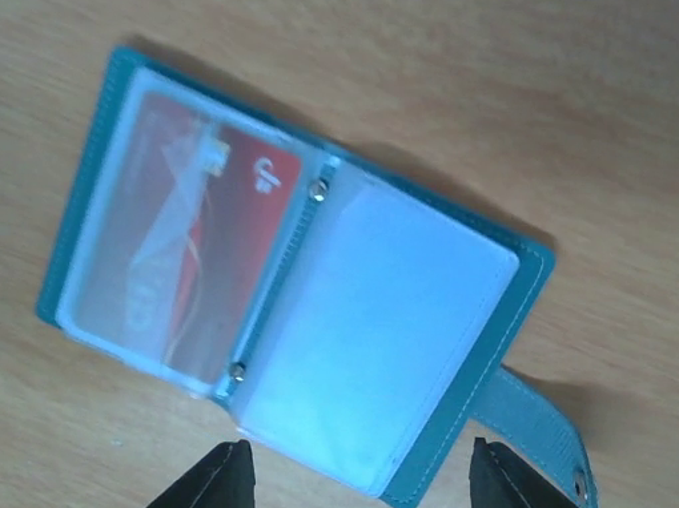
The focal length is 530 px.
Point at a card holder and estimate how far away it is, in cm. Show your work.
Position in the image: (245, 261)
Edge pixels: (75, 185), (572, 427)
Span in the image = sqrt((572 - 75)^2 + (427 - 185)^2) = 553 px
Real span ≈ 18.8 cm
Depth = focal length * real span / span in the image = 530 * 18.8 / 553 = 18.0 cm
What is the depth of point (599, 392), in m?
0.176
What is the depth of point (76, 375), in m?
0.205
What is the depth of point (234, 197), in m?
0.168
